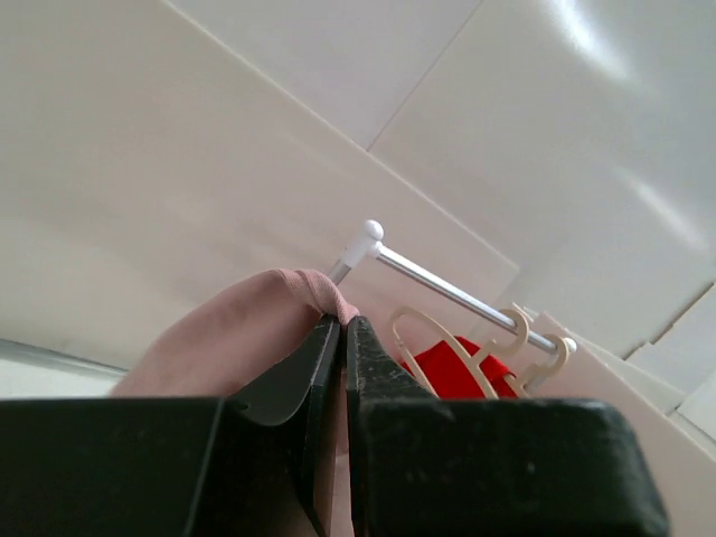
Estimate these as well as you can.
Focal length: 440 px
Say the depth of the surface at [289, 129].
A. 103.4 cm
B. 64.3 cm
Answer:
B
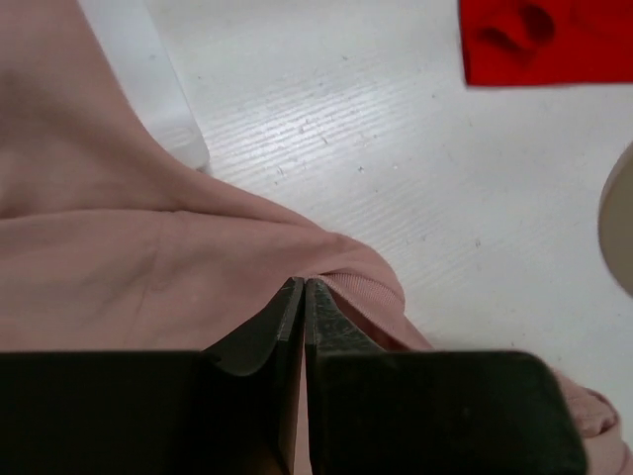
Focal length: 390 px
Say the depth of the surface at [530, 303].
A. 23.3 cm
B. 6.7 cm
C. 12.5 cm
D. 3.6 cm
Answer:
A
